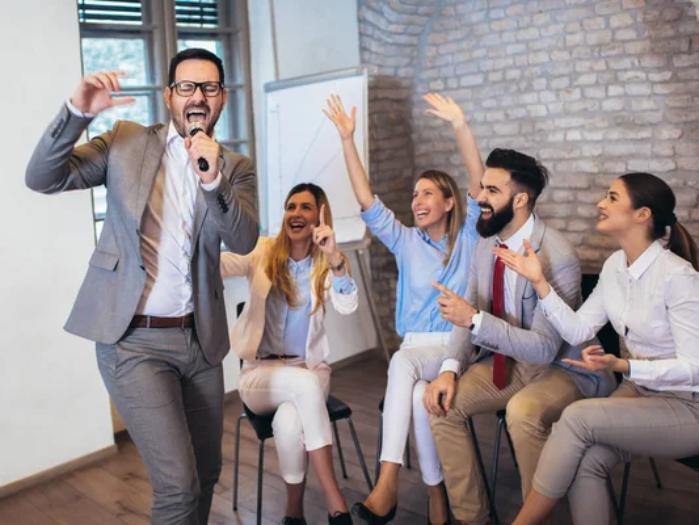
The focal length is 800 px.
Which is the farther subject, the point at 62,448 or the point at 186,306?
the point at 62,448

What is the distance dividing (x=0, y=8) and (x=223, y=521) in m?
2.29

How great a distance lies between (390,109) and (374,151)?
0.32 meters

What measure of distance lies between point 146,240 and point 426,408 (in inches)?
48.3

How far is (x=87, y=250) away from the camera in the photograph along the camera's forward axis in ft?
12.0

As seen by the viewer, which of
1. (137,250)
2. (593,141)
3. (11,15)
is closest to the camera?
(137,250)

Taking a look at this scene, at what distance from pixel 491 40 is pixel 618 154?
3.65 feet

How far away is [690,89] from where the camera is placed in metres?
4.19

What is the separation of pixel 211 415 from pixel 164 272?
0.46 m

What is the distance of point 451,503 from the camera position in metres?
2.88

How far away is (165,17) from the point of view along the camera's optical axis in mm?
4349

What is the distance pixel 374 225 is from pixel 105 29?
6.30 ft

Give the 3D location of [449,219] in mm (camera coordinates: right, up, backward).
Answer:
(411, 176, -3319)

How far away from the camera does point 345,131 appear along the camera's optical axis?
3441 mm

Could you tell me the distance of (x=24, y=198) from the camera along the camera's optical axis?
3.44 meters

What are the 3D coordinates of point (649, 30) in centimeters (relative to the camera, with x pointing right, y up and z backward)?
(160, 123, -430)

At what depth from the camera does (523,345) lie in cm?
274

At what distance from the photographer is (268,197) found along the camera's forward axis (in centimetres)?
461

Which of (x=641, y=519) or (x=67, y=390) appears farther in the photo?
(x=67, y=390)

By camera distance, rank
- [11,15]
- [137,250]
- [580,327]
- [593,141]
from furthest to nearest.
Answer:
[593,141], [11,15], [580,327], [137,250]

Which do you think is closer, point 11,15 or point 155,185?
point 155,185

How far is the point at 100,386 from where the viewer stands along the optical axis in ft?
12.4

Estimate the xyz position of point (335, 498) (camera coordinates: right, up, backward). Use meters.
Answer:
(-0.05, -0.84, -2.87)
